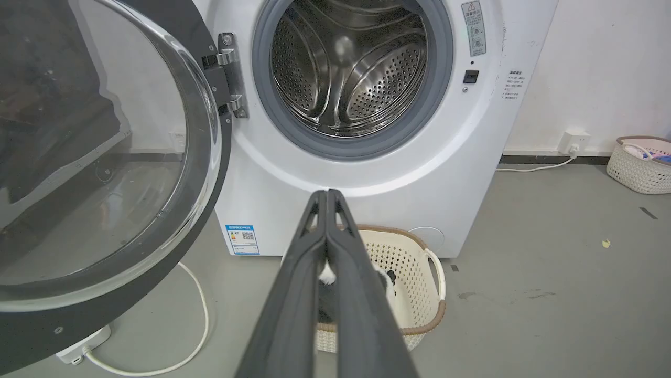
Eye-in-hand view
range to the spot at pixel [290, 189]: 55 cm
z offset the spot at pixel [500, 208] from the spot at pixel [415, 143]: 37 cm
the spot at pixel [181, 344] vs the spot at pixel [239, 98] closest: The spot at pixel [239, 98]
